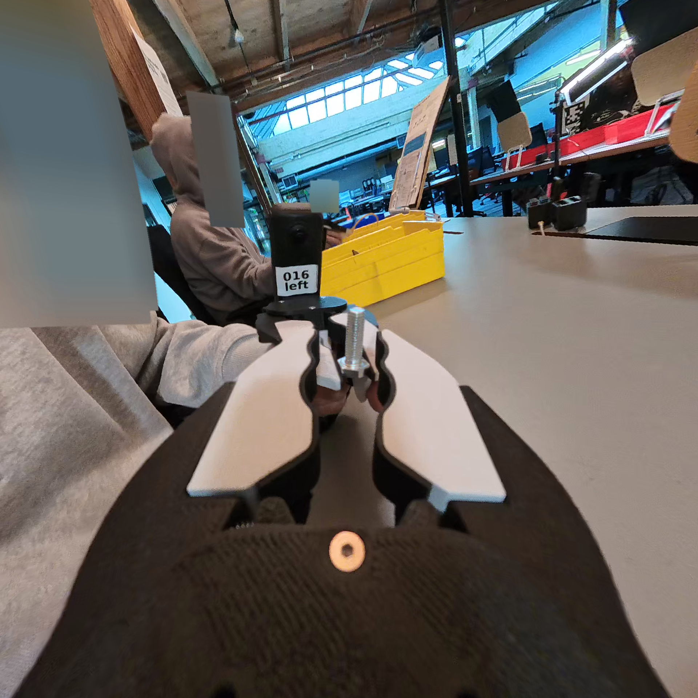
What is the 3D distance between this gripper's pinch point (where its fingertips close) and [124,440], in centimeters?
25.9

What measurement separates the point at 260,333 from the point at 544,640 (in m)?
0.203

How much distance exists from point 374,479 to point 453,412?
1.17 inches

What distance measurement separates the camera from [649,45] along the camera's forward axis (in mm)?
1323

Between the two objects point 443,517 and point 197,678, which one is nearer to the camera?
point 197,678

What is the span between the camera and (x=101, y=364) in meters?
0.282

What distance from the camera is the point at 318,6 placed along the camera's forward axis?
4017 millimetres

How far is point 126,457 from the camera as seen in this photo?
0.262m

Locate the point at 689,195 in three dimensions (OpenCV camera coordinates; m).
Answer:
(1.812, -0.820, 1.559)

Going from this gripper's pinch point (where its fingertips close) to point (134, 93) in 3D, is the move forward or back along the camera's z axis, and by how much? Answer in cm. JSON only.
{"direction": "forward", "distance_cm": 131.3}

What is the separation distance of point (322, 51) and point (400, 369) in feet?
20.921

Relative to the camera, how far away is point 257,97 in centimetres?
488.7

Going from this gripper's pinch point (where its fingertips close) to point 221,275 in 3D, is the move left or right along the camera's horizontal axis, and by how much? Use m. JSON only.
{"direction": "left", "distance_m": 0.445}

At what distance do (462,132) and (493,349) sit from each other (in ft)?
5.228

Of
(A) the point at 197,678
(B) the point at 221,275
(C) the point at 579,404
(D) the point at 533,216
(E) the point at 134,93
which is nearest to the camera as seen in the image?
(A) the point at 197,678

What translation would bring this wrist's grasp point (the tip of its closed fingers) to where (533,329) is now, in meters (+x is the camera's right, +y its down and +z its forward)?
(0.212, -0.015, 0.191)

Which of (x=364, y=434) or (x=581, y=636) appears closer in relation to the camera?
(x=581, y=636)

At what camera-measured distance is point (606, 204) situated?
210.8cm

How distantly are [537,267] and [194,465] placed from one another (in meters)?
0.572

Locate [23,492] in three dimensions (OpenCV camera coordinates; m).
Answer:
(-0.200, 0.088, 0.180)

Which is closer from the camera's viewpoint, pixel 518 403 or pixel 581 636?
pixel 581 636

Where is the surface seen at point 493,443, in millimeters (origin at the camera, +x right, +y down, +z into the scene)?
(38, 25, 76)

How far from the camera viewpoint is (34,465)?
7.39 inches

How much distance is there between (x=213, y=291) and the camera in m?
1.083

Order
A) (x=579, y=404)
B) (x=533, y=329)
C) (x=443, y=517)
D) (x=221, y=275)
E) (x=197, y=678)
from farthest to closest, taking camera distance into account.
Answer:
1. (x=221, y=275)
2. (x=533, y=329)
3. (x=579, y=404)
4. (x=443, y=517)
5. (x=197, y=678)

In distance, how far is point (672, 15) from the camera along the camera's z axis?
3.941 feet

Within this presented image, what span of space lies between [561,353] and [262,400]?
0.308m
